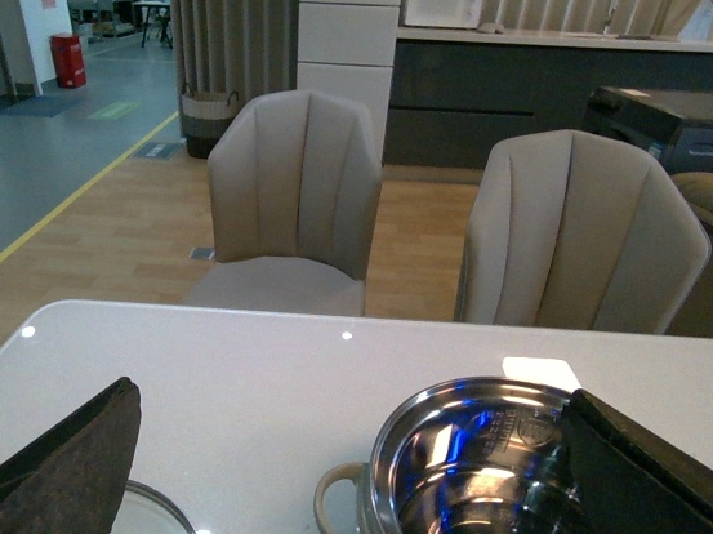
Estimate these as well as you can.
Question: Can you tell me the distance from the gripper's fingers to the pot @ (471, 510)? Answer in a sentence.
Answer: The pot @ (471, 510) lies roughly 37.8 cm from the fingertips.

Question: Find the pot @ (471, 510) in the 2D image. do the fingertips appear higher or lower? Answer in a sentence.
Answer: In the 2D image, the fingertips appear higher than the pot @ (471, 510).

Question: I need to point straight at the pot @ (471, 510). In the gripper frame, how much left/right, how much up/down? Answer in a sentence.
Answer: The sideways and vertical offset from the gripper's axis to the pot @ (471, 510) is 13.1 cm to the right and 29.4 cm down.

